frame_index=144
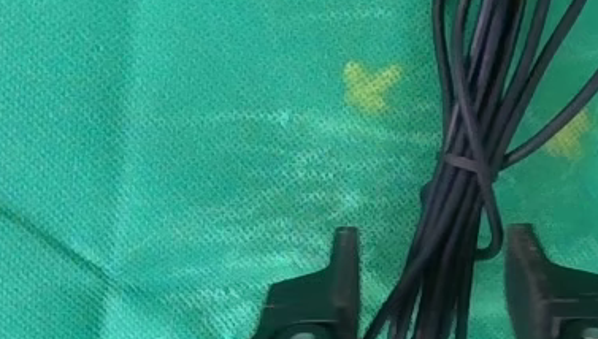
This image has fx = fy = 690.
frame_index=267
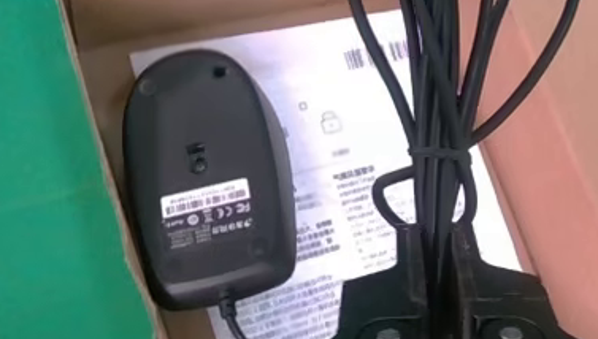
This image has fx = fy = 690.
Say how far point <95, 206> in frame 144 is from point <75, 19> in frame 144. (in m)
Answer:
It comes to 0.043 meters.
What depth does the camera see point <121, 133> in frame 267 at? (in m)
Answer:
Somewhere near 0.282 meters.
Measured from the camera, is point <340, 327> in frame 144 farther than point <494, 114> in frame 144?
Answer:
No.
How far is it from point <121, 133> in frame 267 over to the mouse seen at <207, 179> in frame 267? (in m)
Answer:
approx 0.040 meters
